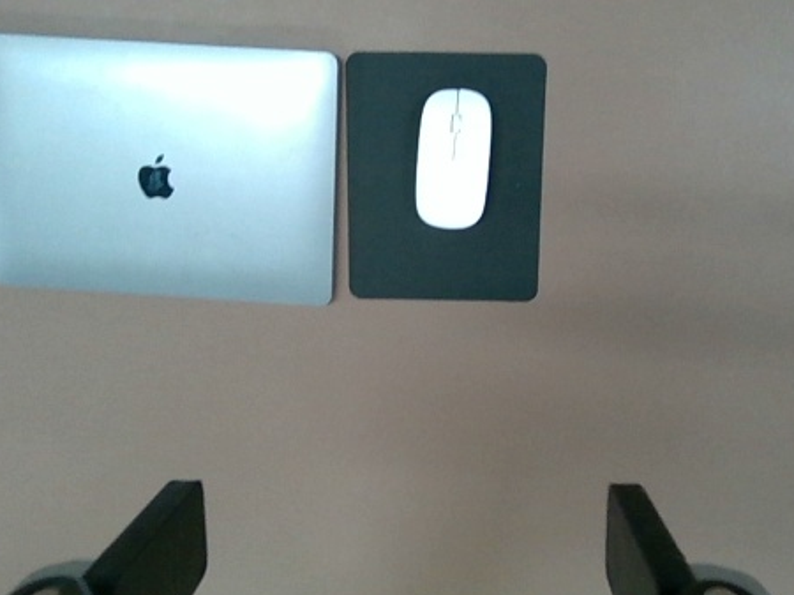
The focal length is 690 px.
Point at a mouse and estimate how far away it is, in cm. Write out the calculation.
Pixel: (454, 159)
Edge pixels: (448, 229), (458, 88)
Size in the image = sqrt((458 - 448)^2 + (229 - 88)^2) = 141 px
Real size: about 11.6 cm
Distance = focal length * real size / size in the image = 690 * 11.6 / 141 = 56.8 cm
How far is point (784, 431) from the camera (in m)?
0.623
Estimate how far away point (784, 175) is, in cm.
57.5
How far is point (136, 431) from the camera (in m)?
0.626
